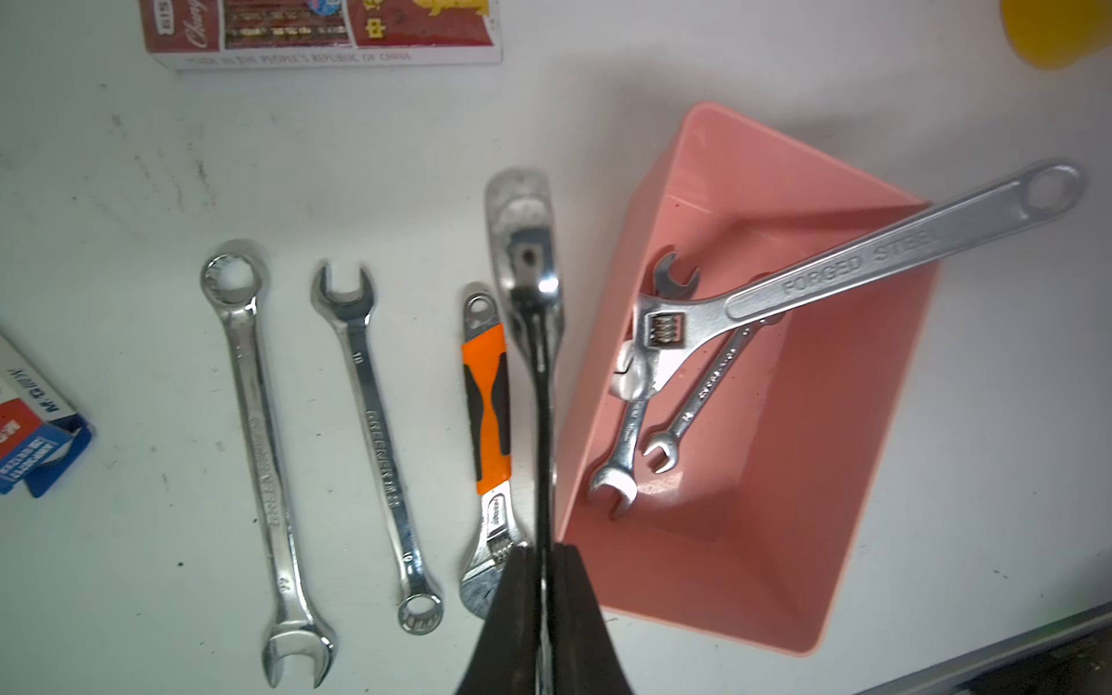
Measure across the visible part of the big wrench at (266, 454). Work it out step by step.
True size ≈ 24.3 cm
Edges: (234, 252), (299, 654)
Apparent size = √((299 - 234)² + (654 - 252)²) = 407 px
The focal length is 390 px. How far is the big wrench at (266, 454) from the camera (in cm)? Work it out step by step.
Depth = focal length × true size / apparent size = 390 × 24.3 / 407 = 23.3 cm
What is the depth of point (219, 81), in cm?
22.9
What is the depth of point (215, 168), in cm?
23.2
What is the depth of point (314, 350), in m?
0.244
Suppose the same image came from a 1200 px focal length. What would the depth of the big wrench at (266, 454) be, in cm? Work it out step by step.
Depth = focal length × true size / apparent size = 1200 × 24.3 / 407 = 71.6 cm
